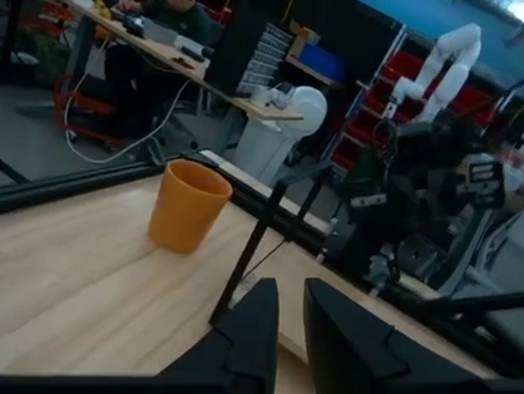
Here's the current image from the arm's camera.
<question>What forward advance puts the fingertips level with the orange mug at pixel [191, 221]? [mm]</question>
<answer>383 mm</answer>
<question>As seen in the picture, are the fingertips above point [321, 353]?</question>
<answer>Yes</answer>
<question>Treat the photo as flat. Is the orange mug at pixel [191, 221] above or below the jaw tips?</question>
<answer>Above</answer>
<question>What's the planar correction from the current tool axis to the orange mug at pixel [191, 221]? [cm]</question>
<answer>Left by 9.2 cm, then down by 10.8 cm</answer>
